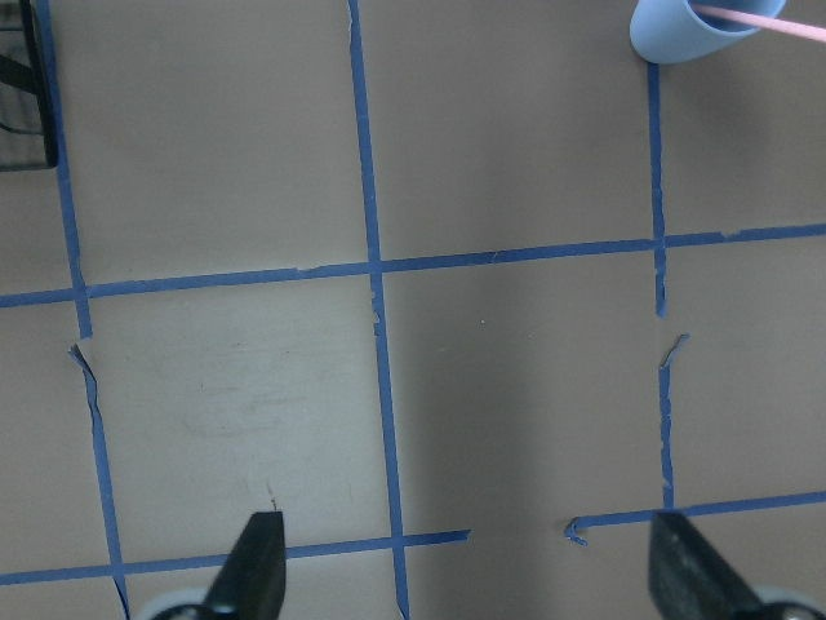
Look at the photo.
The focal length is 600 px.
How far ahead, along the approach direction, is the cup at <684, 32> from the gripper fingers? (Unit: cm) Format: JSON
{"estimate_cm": 27.2}
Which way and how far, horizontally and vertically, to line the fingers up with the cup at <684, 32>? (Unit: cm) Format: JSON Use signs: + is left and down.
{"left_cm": -17.2, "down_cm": -22.2}
